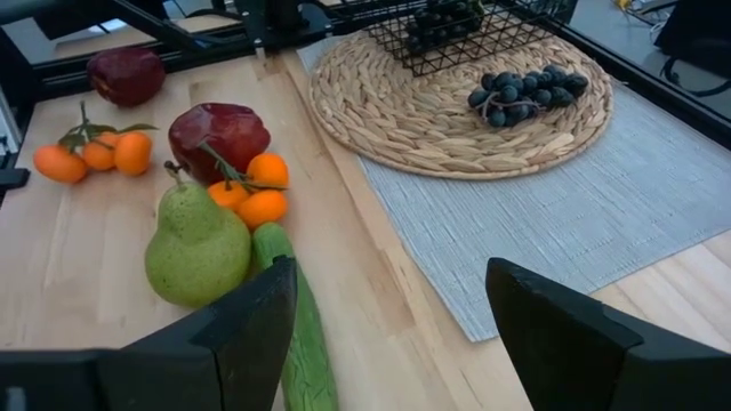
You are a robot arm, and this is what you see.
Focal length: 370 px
the pear at (197, 247) sideways correction ... 124mm to the left.
tool tip to the pear at (197, 247) along axis ... 131mm.
